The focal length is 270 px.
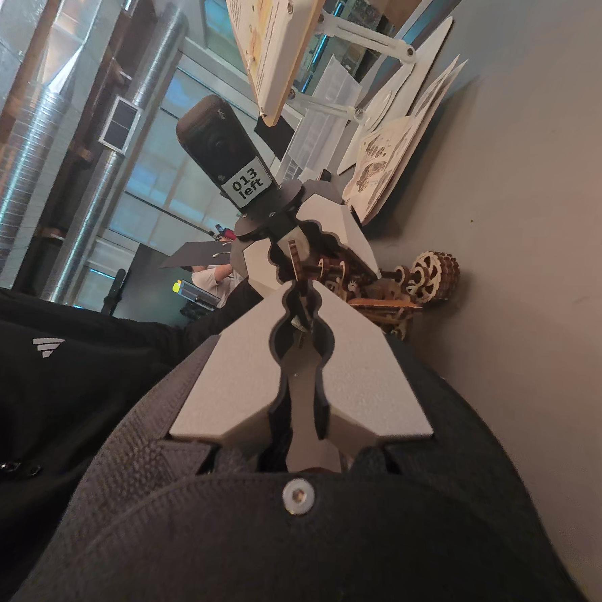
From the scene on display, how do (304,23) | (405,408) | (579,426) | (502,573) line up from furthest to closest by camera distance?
(304,23) > (579,426) > (405,408) > (502,573)

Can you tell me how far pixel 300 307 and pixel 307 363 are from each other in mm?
183

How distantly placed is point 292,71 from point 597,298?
461 millimetres

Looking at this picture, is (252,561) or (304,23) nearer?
(252,561)

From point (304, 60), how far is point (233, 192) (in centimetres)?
572.7

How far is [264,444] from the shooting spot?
7.2 centimetres

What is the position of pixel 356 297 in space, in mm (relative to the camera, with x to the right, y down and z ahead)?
(32, -1, 153)

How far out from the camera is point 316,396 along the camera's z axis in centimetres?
7.4

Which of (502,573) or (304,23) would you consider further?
(304,23)

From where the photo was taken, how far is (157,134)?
15.437 ft

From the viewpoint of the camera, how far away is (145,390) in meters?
0.296

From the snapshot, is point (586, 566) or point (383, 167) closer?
point (586, 566)

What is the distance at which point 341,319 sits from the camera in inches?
4.03

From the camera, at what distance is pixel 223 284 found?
2449mm

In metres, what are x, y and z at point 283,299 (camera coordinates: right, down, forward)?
(-0.007, 0.000, 0.113)

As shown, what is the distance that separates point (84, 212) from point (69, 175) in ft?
1.752

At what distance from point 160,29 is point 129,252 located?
3179 mm

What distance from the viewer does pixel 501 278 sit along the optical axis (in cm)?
14.1

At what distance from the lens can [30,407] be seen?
223 mm

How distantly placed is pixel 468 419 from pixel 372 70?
890 millimetres

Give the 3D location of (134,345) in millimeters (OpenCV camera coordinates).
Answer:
(-215, 59, 355)

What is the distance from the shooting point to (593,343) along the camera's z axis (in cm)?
9.8

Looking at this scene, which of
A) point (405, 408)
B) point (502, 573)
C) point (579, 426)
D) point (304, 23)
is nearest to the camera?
point (502, 573)
